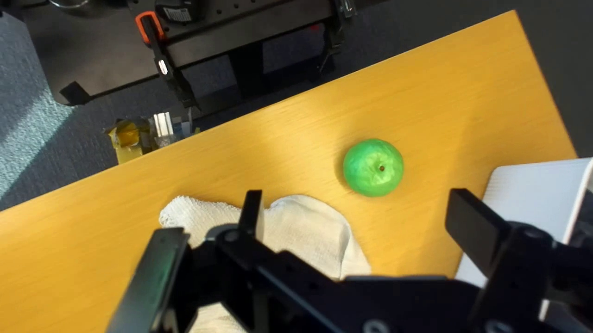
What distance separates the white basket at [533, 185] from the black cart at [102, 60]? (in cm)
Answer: 59.2 cm.
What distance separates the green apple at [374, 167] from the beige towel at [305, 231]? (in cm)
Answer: 13.0 cm.
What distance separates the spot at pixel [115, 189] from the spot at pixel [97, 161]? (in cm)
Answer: 84.5 cm.
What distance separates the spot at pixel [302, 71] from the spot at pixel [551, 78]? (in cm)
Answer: 105.7 cm.
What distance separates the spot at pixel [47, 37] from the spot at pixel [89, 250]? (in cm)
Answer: 29.8 cm.
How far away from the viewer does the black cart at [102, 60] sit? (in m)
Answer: 0.471 m.
